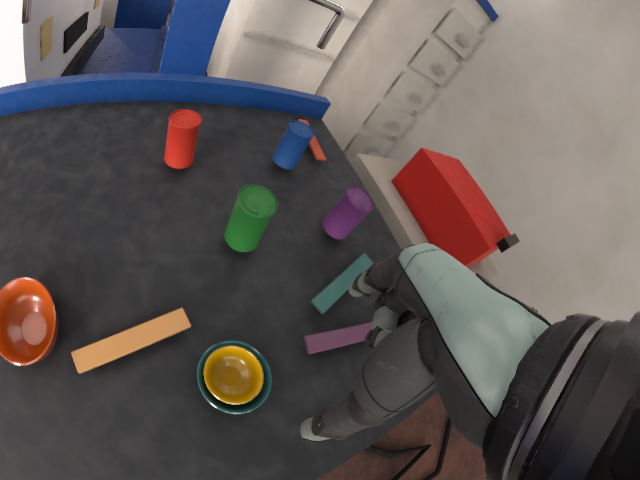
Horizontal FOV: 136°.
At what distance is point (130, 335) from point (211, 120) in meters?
0.553

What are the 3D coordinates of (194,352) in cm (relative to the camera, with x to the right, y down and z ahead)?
(-17.9, 16.0, 33.3)

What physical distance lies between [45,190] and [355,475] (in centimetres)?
171.8

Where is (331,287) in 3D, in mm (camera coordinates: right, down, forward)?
(21, 85, 477)

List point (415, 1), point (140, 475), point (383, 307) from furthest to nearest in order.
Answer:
1. point (415, 1)
2. point (140, 475)
3. point (383, 307)

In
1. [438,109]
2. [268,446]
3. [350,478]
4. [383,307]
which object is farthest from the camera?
[438,109]

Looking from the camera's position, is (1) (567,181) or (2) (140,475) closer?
(2) (140,475)

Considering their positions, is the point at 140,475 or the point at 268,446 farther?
the point at 268,446

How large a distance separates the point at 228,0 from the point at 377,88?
141.8 centimetres

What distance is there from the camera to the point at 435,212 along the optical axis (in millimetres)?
921

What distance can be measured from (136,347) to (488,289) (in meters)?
0.373

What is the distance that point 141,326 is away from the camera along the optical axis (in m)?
0.291

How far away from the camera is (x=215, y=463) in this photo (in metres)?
0.255

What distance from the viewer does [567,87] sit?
1.045 m

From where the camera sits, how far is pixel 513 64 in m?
1.318

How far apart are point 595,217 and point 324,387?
1.899 m

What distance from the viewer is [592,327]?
0.135ft

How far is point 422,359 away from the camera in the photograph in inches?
3.34

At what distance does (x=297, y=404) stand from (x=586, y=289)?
1948mm

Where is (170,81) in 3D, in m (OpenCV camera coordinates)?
(-0.381, -0.404, 0.534)

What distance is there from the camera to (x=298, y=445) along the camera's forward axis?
1.049 ft

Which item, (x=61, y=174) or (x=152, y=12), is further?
(x=152, y=12)

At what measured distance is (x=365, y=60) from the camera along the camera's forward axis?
191.5 cm
